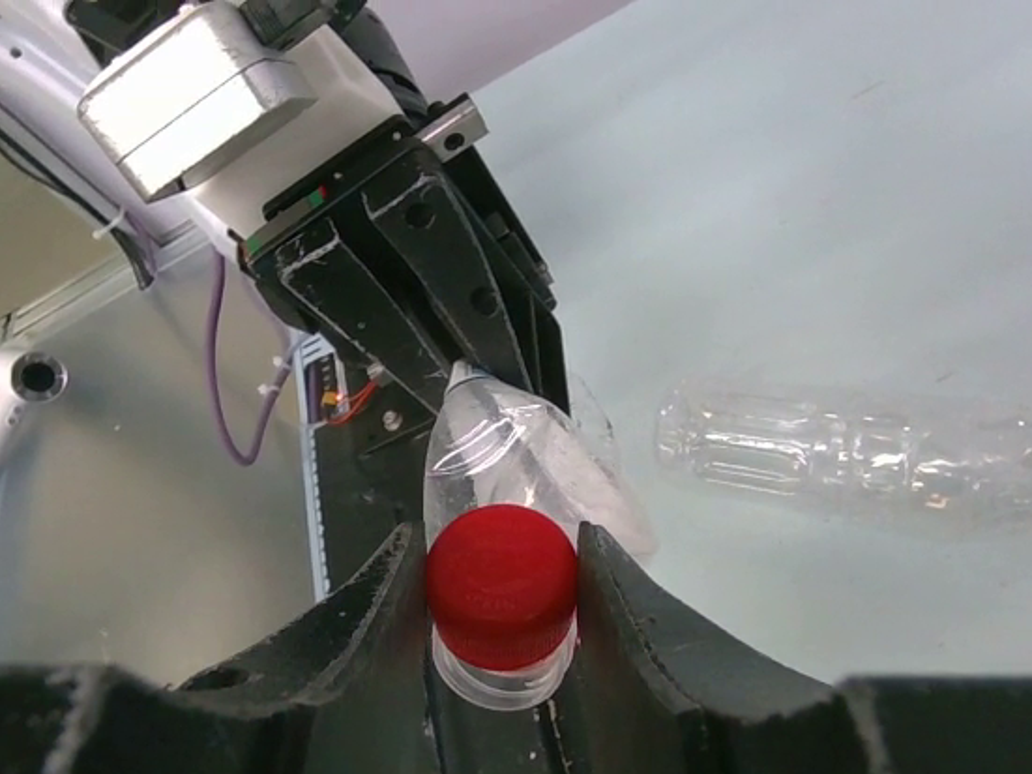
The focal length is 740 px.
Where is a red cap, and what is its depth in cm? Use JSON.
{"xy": [504, 561], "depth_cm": 13.9}
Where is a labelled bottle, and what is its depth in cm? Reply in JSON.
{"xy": [924, 467], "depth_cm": 37.5}
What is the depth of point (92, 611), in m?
0.57
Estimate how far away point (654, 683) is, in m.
0.07
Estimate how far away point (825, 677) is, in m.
0.35
